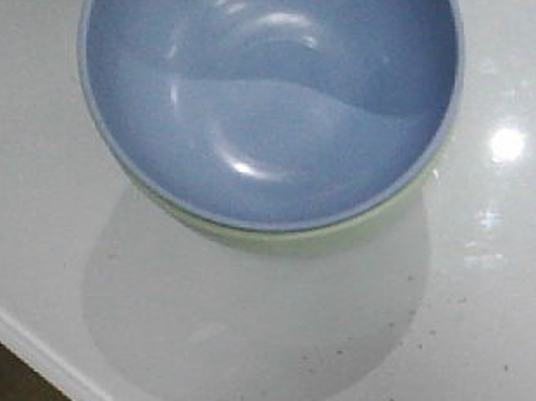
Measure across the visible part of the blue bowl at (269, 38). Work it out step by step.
True size ≈ 13.3 cm
Edge pixels: (81, 65), (459, 65)
Apparent size = 459 − 81 = 378 px
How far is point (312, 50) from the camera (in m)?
0.358
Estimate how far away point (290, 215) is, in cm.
33.4
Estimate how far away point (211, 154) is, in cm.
34.5
